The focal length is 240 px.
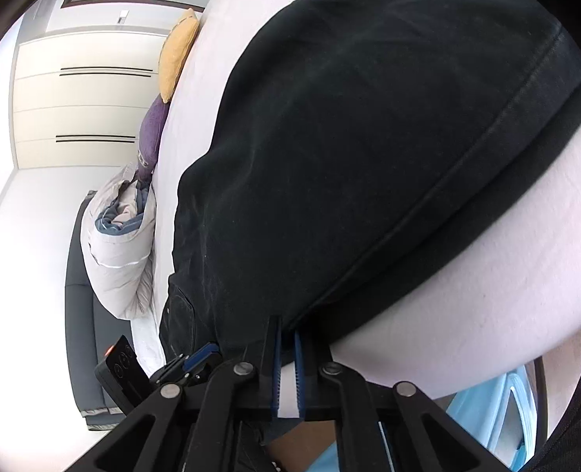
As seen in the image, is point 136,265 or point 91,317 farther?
point 91,317

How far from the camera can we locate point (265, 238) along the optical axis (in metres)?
0.14

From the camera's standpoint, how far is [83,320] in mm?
1111

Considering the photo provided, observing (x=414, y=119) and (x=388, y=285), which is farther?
(x=388, y=285)

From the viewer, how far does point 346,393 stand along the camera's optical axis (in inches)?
2.37

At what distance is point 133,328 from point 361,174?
1433mm

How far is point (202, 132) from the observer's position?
0.33m

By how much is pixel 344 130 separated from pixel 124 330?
1.71 meters

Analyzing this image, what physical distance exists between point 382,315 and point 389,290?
0.01 meters

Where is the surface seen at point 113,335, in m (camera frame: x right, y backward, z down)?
(-1.173, -1.160, 0.623)

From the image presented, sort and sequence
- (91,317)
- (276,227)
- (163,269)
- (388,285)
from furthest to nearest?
(91,317), (163,269), (276,227), (388,285)

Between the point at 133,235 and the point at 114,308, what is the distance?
1.320 ft

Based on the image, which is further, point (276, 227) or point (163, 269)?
point (163, 269)

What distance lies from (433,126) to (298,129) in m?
0.07

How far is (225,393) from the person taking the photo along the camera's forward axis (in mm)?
60

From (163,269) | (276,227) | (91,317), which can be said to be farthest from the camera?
(91,317)

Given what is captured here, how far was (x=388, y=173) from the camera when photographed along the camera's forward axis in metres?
0.09

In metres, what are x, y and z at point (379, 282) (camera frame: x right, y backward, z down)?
(0.039, -0.100, 0.020)

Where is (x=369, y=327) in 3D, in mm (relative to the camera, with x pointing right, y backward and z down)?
(38, -105, 43)

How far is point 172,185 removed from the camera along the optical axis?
0.52 meters

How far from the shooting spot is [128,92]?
169.9 centimetres

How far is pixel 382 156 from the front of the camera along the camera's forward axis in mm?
86

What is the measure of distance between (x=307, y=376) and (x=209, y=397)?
35 millimetres
